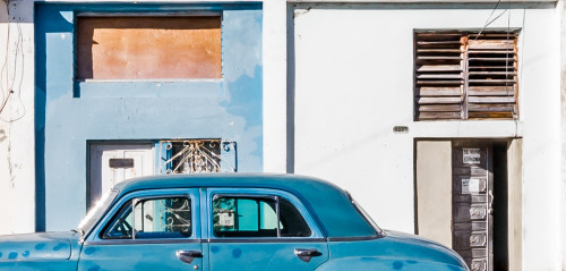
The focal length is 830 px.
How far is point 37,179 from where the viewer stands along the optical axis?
10.4m

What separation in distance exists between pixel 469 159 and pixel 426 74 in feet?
4.24

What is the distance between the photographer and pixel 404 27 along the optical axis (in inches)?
432

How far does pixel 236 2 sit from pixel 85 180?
2.98 meters

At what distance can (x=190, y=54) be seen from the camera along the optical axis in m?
10.9

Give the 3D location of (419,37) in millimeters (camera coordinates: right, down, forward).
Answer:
(1768, -1257, 11110)

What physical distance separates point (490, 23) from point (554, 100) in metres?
1.28

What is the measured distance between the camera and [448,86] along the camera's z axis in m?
11.1

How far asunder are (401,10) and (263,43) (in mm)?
1845

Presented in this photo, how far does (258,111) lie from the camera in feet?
35.2

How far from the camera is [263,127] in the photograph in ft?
35.0

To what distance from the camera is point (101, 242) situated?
19.7 feet

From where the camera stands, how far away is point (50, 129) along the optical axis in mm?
10502

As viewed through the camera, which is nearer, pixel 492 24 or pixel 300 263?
pixel 300 263

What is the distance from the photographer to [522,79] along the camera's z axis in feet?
36.3

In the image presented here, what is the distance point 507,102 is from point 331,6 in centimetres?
263

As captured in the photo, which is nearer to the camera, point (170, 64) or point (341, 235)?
point (341, 235)

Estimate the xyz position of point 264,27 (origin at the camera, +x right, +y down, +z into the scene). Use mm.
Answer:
(-245, -1356, 10704)

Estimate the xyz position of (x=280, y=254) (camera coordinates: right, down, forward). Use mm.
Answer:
(-22, 872, 6061)

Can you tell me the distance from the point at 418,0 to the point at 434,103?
52.6 inches
